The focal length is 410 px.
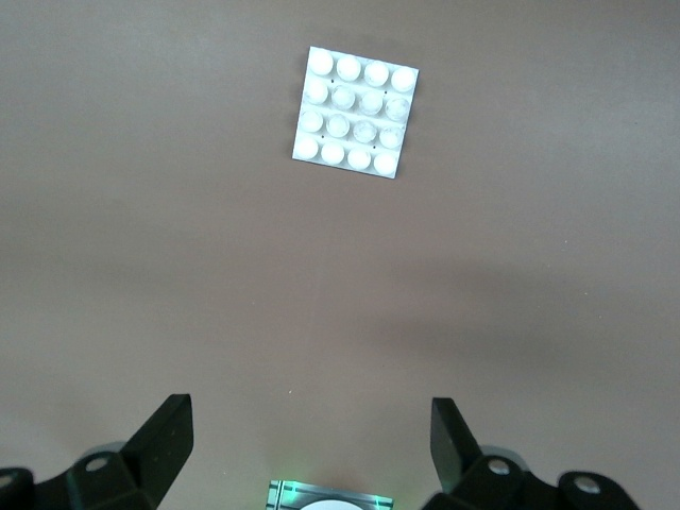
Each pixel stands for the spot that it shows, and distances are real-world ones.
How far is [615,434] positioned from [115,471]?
70.5 centimetres

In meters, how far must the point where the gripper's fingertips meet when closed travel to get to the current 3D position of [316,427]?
0.48

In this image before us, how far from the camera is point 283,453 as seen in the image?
617 mm

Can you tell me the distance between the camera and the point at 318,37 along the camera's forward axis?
1.539 ft

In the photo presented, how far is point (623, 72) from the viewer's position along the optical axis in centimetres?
47.2

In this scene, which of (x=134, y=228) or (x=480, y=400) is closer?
(x=134, y=228)

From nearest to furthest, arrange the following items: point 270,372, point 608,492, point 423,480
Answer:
point 608,492
point 270,372
point 423,480

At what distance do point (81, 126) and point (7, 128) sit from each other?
3.55 inches

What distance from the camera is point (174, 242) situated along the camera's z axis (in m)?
0.53

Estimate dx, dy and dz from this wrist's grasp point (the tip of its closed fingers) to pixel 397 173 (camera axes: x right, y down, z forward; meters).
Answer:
(0.079, -0.162, 0.343)

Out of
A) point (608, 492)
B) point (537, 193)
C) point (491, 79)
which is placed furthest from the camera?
point (537, 193)

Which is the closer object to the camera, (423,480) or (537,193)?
(537,193)

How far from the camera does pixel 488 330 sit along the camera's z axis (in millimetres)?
559

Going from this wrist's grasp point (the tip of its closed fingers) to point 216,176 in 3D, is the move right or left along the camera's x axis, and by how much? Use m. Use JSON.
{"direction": "left", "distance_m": 0.146}

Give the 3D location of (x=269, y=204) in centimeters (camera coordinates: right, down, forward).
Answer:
(-9.2, -6.6, 51.9)

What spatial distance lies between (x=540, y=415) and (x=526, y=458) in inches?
2.95

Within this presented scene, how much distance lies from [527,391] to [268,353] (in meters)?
0.37

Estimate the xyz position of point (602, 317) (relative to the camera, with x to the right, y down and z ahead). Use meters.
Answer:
(0.352, 0.082, 0.551)

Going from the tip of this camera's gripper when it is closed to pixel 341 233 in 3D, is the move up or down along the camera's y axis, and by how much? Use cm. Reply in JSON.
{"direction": "up", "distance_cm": 9.0}

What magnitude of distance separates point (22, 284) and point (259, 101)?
405 mm

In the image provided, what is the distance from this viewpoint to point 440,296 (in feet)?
1.79

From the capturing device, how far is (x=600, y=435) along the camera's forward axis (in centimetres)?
59.9

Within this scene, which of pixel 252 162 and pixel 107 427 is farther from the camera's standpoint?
pixel 107 427

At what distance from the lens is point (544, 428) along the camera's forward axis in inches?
23.52

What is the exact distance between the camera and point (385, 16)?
46.2 centimetres

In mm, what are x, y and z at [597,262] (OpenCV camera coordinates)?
(332, 8, 532)

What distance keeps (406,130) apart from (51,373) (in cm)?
59.7
